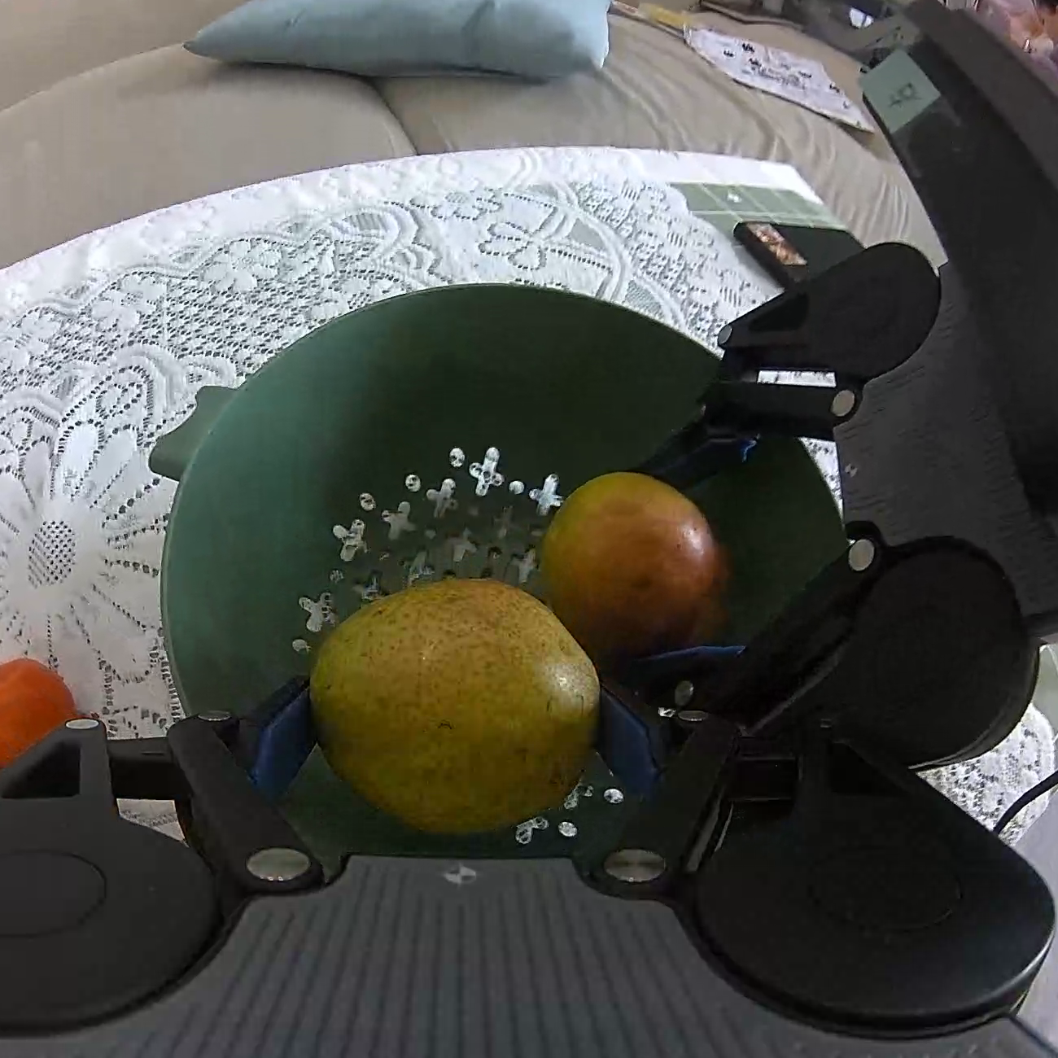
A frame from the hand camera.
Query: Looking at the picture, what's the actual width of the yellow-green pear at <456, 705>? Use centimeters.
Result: The yellow-green pear at <456, 705>: about 6.1 centimeters.
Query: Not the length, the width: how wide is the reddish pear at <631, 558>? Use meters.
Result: Best guess: 0.057 meters.
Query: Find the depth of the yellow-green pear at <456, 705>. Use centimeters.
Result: Maybe 11.3 centimeters.
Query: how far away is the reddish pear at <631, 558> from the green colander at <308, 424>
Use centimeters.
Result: Just about 10.9 centimeters.
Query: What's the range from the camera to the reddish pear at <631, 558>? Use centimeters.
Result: 17.1 centimeters or so.
